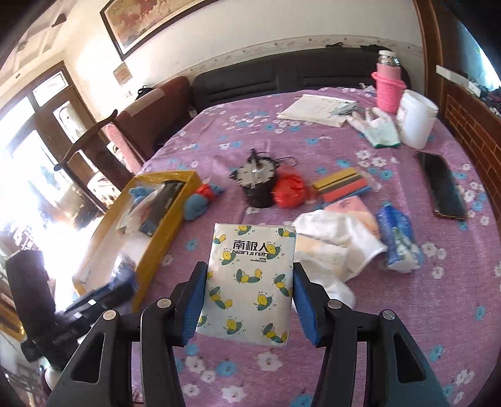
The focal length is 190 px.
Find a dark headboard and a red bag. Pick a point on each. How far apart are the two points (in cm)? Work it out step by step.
Dark headboard: pixel (281, 81), depth ≈ 118.0 cm
Red bag: pixel (289, 191), depth ≈ 26.6 cm
Offset across the image ≈ 100.1 cm
Depth offset = 118.0 - 26.6 = 91.4 cm
Straight-line distance = √(offset across the image² + depth offset²) = √(100.1² + 91.4²) = 135.6 cm
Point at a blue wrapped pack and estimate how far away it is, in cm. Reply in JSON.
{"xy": [398, 237], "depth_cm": 15.7}
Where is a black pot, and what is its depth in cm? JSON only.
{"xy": [257, 185], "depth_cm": 26.4}
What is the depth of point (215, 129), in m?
0.562
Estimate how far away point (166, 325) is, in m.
0.062
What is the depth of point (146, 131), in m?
1.275
